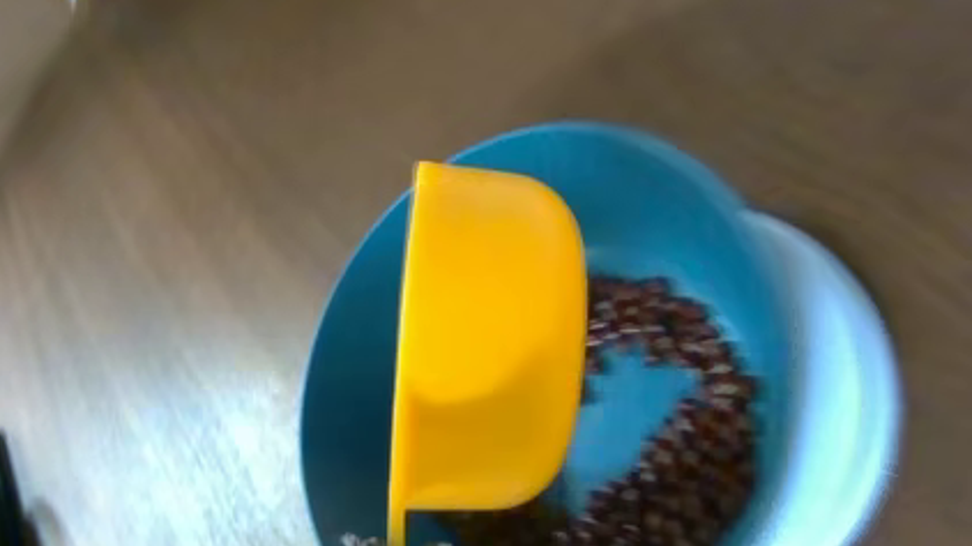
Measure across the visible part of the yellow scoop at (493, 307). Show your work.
Actual size ≈ 5.5 cm
Edge pixels: (479, 506), (503, 173)
Size in the image = √((503 − 479)² + (506 − 173)²) = 334 px
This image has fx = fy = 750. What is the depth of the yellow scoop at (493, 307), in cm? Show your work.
Depth = focal length × actual size / size in the image = 750 × 5.5 / 334 = 12.4 cm
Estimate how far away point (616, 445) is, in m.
0.259
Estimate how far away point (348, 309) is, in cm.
27.9
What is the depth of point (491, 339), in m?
0.113
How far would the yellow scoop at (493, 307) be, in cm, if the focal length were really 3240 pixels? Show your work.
Depth = focal length × actual size / size in the image = 3240 × 5.5 / 334 = 53.4 cm
